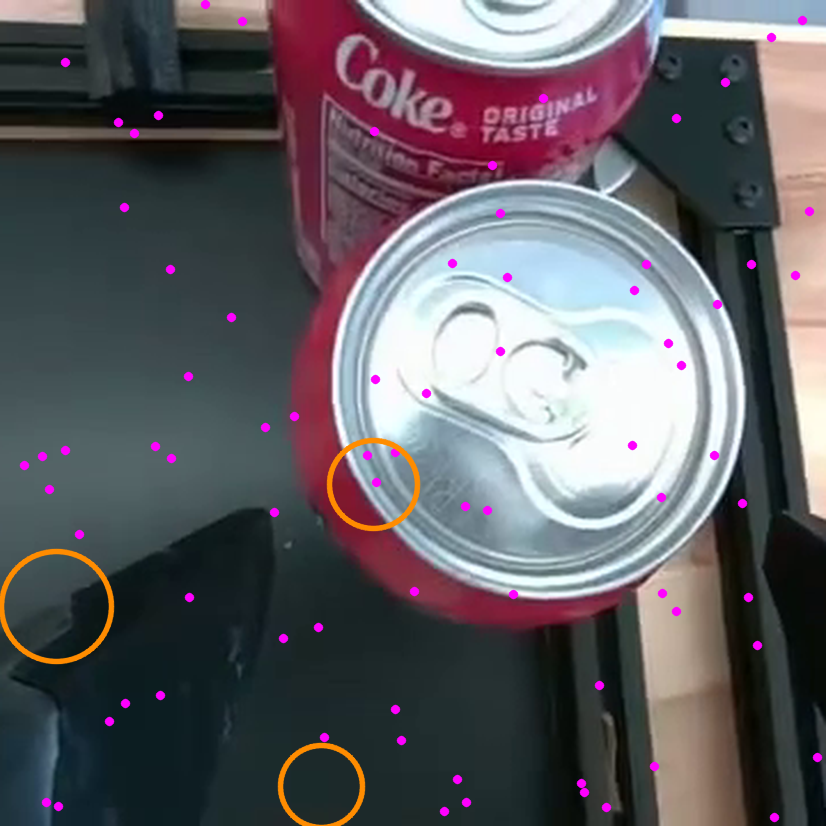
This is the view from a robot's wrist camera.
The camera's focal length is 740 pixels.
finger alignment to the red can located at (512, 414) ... left 2 mm, up 21 mm
